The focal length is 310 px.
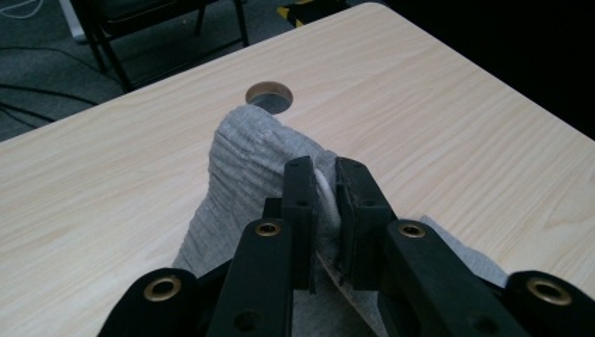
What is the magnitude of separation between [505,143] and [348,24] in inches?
9.51

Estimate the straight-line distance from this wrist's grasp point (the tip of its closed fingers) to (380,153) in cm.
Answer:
19.1

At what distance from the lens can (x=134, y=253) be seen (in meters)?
0.224

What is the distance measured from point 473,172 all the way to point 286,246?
0.906 ft

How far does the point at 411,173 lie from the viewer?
281 mm

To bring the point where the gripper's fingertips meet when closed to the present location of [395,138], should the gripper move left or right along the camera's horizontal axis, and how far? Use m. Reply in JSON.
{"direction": "right", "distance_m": 0.087}

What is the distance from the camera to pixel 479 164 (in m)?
0.291

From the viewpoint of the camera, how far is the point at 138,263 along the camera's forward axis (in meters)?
0.221

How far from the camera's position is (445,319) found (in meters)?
0.049

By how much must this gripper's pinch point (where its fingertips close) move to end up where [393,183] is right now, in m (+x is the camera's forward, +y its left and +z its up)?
(0.160, -0.077, -0.006)

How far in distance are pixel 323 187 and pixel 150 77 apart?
4.246 ft

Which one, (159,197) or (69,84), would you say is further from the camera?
(69,84)

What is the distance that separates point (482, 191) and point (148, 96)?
1.106 feet

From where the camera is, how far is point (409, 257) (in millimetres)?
64

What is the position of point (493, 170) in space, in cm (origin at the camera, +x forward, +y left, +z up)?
(28.9, -18.7, -0.2)

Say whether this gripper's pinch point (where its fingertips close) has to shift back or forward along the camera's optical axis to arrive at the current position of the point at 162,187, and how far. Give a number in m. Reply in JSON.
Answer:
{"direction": "forward", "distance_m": 0.142}

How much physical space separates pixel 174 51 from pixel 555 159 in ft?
4.441

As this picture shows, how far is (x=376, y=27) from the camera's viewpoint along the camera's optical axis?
1.333ft

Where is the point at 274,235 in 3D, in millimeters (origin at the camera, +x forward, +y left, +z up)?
(71, 5, -16)

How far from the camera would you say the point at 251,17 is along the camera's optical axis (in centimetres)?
149.5

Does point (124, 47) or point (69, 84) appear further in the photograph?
point (124, 47)

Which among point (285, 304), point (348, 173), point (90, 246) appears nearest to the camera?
point (285, 304)

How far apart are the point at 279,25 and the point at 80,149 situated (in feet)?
4.544

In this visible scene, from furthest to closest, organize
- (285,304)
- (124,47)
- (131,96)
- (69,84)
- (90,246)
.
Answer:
1. (124,47)
2. (69,84)
3. (131,96)
4. (90,246)
5. (285,304)

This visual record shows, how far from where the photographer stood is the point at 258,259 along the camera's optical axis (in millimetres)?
63

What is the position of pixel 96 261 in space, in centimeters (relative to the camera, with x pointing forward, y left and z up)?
(21.9, 14.6, -6.8)

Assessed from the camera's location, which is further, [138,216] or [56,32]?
[56,32]
